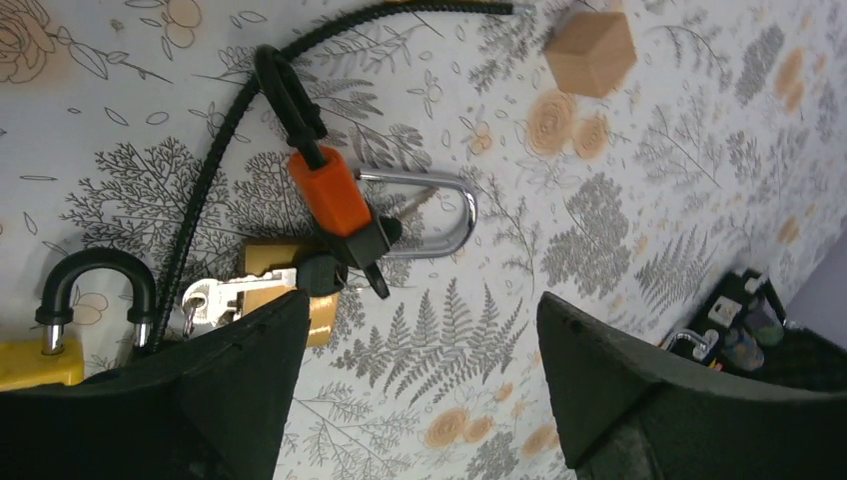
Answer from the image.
### How far off is the brass padlock at (269,254) from the hand's fingertips?
7.4 cm

### Distance of the black shackle at (54,314) from the gripper fingertips?
12.9 cm

